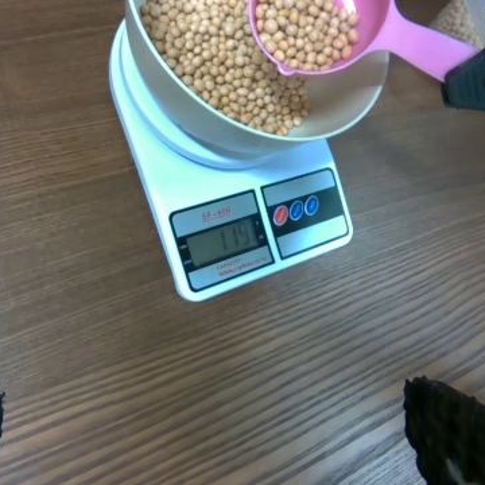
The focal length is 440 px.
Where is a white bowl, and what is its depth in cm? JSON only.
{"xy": [342, 92], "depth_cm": 28.7}
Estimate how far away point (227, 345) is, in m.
0.306
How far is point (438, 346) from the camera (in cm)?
37.5
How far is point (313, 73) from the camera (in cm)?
24.6
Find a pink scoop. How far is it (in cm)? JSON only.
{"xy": [433, 51], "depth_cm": 21.6}
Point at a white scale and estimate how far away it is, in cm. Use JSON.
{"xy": [253, 220], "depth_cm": 31.0}
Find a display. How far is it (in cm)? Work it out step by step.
Location: (229, 240)
Edge pixels: (189, 253), (255, 231)
Size in the image = √((255 - 189)² + (253 - 231)²) = 70 px
Real size ≈ 5.0 cm
Depth = focal length × real size / size in the image = 440 × 5.0 / 70 = 31.4 cm
